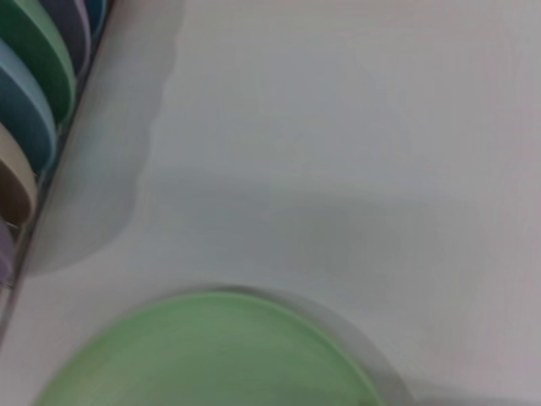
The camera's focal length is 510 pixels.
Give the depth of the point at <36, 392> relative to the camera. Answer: roughly 289 mm
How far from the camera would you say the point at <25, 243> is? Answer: roughly 331 mm
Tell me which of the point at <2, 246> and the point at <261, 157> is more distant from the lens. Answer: the point at <261, 157>
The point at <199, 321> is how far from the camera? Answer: roughly 282 mm
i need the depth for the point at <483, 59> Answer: roughly 314 mm
